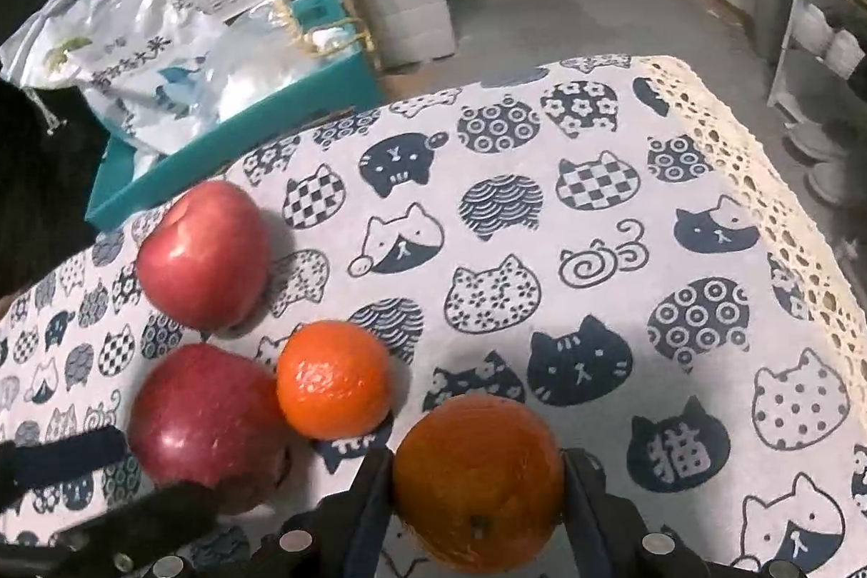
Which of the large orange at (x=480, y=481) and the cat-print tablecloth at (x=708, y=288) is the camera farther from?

the cat-print tablecloth

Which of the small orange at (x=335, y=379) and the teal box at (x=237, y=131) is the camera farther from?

the teal box

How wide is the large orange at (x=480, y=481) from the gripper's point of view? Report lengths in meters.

0.042 meters

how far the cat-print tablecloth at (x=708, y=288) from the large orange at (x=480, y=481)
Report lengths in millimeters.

122 millimeters

